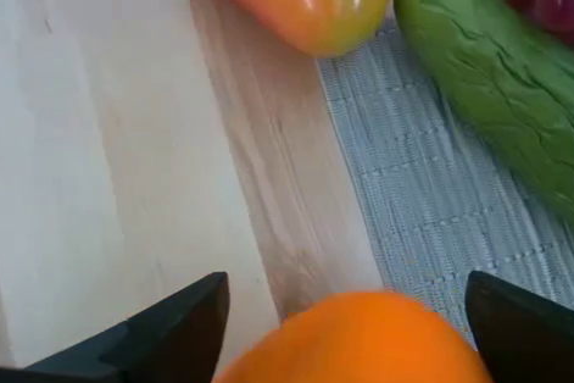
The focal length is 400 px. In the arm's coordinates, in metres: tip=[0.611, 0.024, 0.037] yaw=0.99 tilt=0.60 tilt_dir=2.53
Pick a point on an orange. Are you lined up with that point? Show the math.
Orange: pixel (368, 371)
Spot straight below the gripper: (348, 288)
Offset right in the image ≈ 0.001 m
Offset up in the image ≈ -0.018 m
Image right, in the arm's axes = (cos(yaw), sin(yaw)) = (cos(0.99), sin(0.99)) = (0.549, 0.836)
Image up, in the arm's axes = (-sin(yaw), cos(yaw)) = (-0.836, 0.549)
Move = offset right × image right + offset up × image up = 0.001 × (0.549, 0.836) + (-0.018) × (-0.836, 0.549) = (0.016, -0.009) m
Goal = tip + move = (0.611, 0.024) + (0.016, -0.009) = (0.627, 0.015) m
Length of the move = √(0.016² + (-0.009)²) = 0.018 m
Lined up (within 0.02 m)? 0.018 < 0.02, so yes
